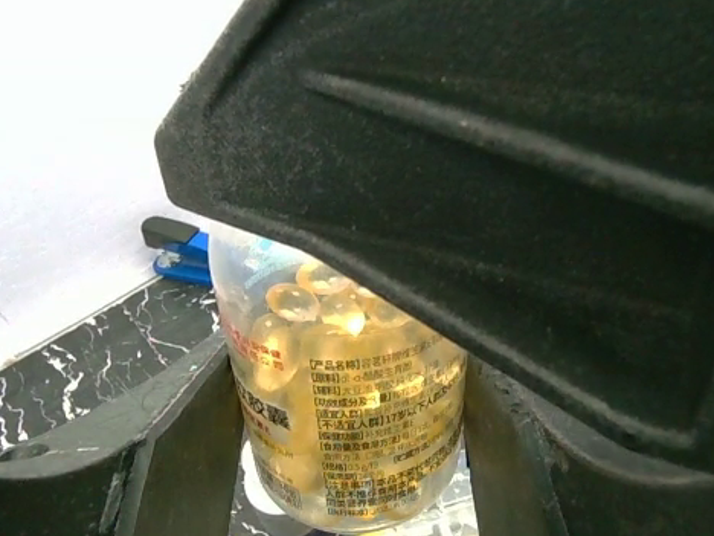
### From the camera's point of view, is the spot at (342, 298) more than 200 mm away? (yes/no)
no

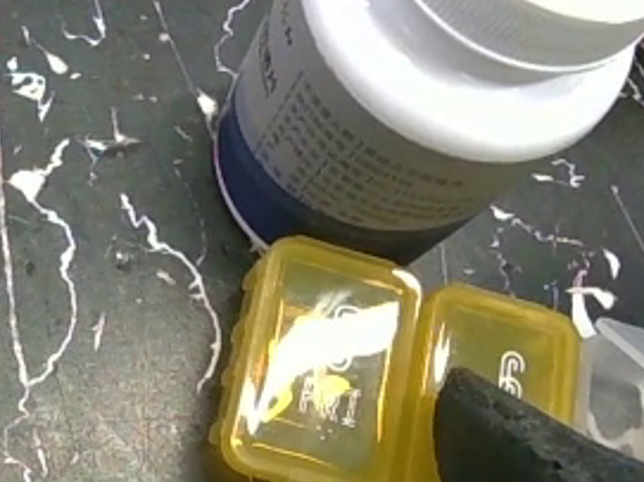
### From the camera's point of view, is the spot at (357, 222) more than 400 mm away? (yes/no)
no

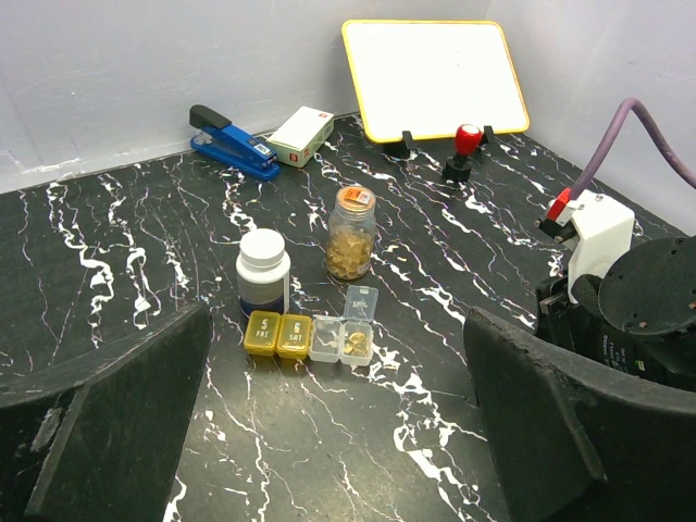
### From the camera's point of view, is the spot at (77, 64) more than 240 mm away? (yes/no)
yes

